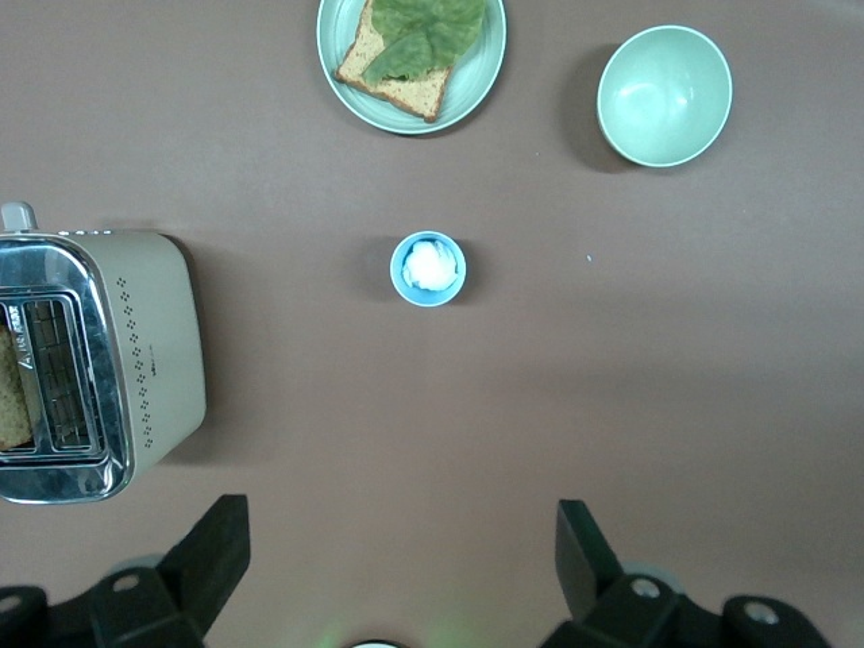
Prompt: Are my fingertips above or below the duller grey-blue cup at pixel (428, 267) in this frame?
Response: below

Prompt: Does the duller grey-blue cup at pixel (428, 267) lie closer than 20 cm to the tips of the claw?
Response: no

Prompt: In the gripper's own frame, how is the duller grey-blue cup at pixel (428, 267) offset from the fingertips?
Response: 0.1 cm right; 9.4 cm up; 43.9 cm forward

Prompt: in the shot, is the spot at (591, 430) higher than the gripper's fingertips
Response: yes

